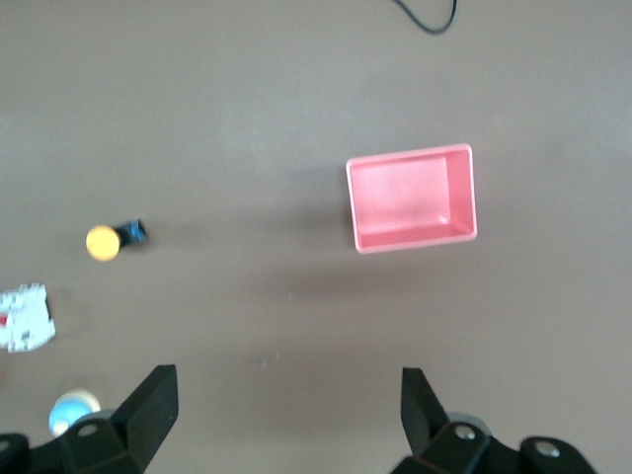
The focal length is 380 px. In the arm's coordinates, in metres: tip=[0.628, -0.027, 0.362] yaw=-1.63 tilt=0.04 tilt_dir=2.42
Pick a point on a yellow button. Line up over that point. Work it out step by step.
Yellow button: at (104, 242)
Going straight down, the gripper lands at: (314, 242)
Error right in the picture ≈ -0.250 m
Error up in the picture ≈ 0.014 m
Picture right, in the arm's axes = (cos(yaw), sin(yaw)) = (cos(-1.63), sin(-1.63)) = (-0.059, -0.998)
Picture up, in the arm's axes = (-sin(yaw), cos(yaw)) = (0.998, -0.059)
Move = error right × picture right + error up × picture up = -0.250 × (-0.059, -0.998) + 0.014 × (0.998, -0.059) = (0.029, 0.249) m
Target = tip + move = (0.628, -0.027) + (0.029, 0.249) = (0.657, 0.222) m
Distance to move = √(0.029² + 0.249²) = 0.251 m
Already lined up (within 0.02 m)? 0.251 ≥ 0.02, so no
